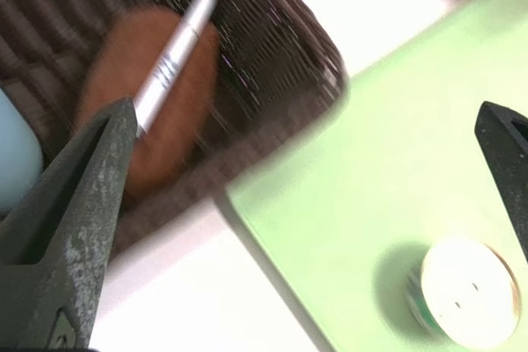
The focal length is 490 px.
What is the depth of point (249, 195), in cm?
35.4
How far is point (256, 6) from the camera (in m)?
0.320
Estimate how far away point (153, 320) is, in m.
0.319
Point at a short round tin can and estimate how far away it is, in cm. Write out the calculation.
Pixel: (469, 293)
Edge pixels: (422, 261), (515, 329)
Span in the image = sqrt((515 - 422)^2 + (329 - 261)^2) = 115 px
Physical span ≈ 7.1 cm
Depth = focal length * physical span / span in the image = 490 * 7.1 / 115 = 30.3 cm
